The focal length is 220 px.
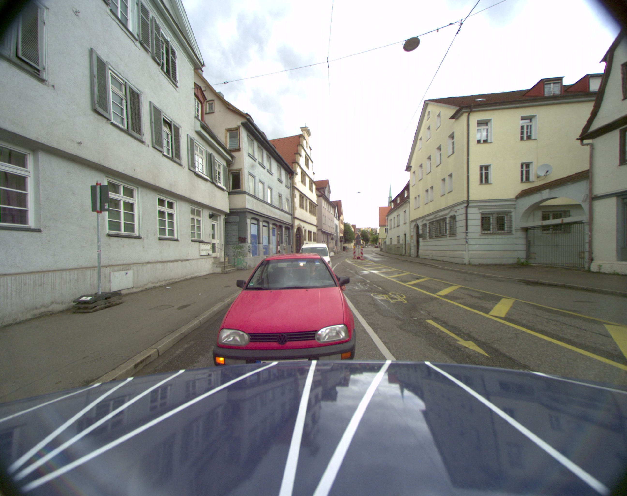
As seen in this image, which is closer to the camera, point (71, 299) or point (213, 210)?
point (71, 299)

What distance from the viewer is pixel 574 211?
14.7 m

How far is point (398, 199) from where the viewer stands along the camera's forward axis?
35.3m

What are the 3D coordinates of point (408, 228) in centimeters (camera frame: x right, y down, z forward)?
(1209, -291, 2850)

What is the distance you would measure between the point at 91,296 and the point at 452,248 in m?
20.4

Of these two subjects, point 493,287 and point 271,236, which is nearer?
point 493,287

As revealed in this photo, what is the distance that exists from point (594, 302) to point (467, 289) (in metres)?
2.98

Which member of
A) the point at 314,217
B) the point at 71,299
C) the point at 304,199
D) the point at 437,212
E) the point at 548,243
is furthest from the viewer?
the point at 314,217

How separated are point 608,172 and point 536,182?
5186 mm

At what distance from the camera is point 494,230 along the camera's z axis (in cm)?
1542

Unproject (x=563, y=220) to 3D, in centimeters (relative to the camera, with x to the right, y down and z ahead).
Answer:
(1356, -163, 1200)

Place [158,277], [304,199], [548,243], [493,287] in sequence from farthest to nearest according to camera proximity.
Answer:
1. [304,199]
2. [548,243]
3. [493,287]
4. [158,277]

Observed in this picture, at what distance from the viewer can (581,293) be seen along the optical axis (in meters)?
7.48

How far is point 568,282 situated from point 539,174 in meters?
9.38

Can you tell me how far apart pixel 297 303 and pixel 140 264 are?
6.97m

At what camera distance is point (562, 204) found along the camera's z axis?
14.6 meters

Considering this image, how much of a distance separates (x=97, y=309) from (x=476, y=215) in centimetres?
1977

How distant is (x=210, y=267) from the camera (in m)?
11.7

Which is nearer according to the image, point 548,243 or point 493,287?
point 493,287

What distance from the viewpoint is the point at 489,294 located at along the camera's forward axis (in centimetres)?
725

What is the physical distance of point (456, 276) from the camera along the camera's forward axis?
1158 centimetres

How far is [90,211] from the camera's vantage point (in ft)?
17.0

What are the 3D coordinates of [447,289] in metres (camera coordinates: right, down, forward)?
(4.97, 1.44, 8.23)
